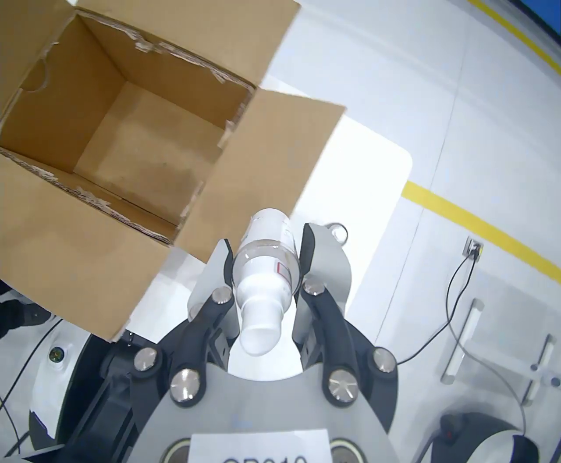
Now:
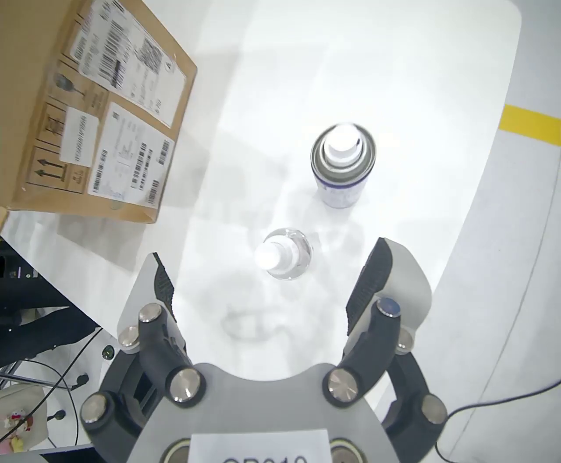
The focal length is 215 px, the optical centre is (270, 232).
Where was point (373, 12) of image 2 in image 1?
[347, 141]
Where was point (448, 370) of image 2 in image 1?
hidden
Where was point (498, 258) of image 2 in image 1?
[379, 271]
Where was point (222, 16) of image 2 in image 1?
hidden
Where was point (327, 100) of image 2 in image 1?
[317, 184]
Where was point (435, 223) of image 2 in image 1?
[360, 259]
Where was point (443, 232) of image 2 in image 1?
[363, 264]
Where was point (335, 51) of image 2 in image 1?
[325, 157]
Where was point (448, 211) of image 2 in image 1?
[366, 254]
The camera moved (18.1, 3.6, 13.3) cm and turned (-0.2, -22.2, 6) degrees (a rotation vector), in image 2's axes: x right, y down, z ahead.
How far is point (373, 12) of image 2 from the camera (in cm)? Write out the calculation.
In image 1: (347, 141)
Lens distortion: too large to triangulate
Depth ≈ 22.4 cm
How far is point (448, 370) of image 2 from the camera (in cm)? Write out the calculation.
In image 1: hidden, so can't triangulate
Depth ≈ 62.8 cm
